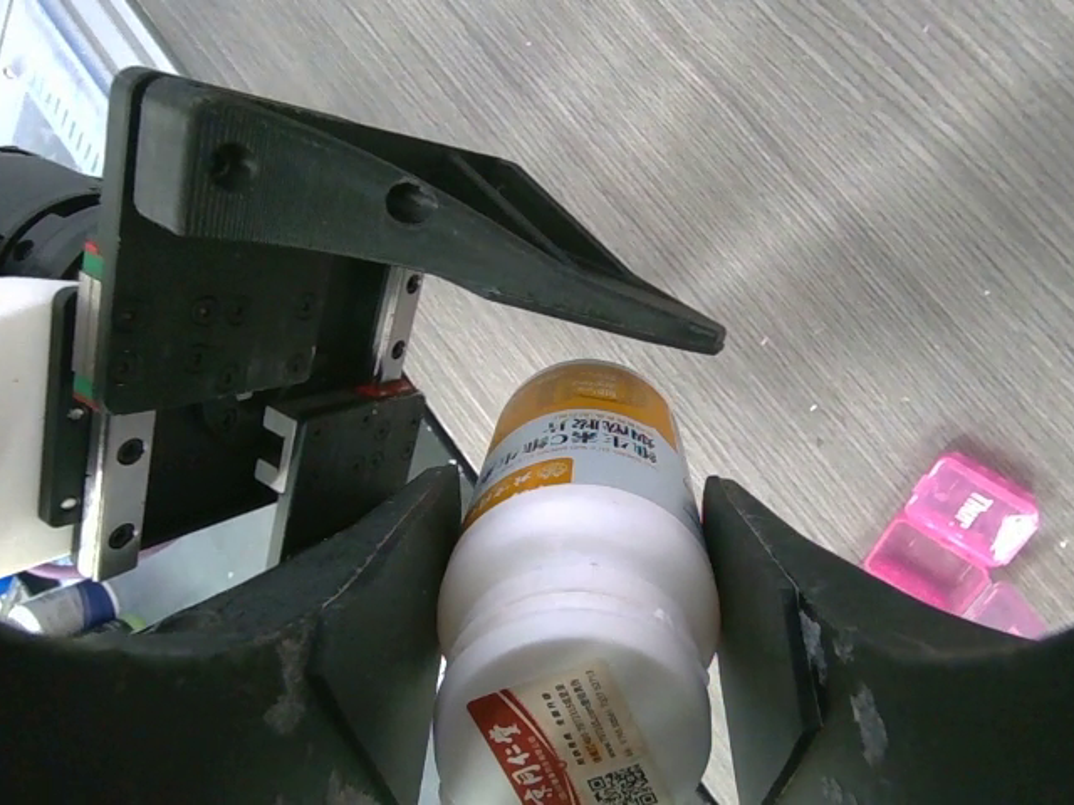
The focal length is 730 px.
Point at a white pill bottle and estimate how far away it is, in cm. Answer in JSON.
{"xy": [576, 587], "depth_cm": 10.5}
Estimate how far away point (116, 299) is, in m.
0.125
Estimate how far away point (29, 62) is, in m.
0.520
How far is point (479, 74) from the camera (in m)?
0.349
